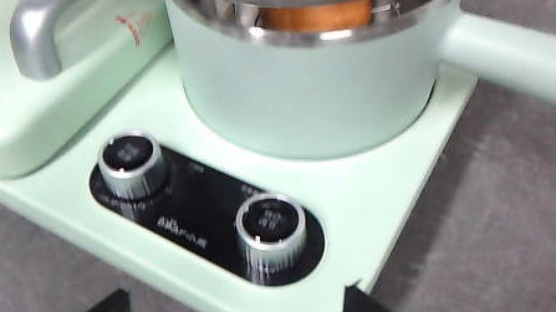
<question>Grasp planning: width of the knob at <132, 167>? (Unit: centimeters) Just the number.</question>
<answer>3</answer>
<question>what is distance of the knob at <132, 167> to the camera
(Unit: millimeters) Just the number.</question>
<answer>290</answer>
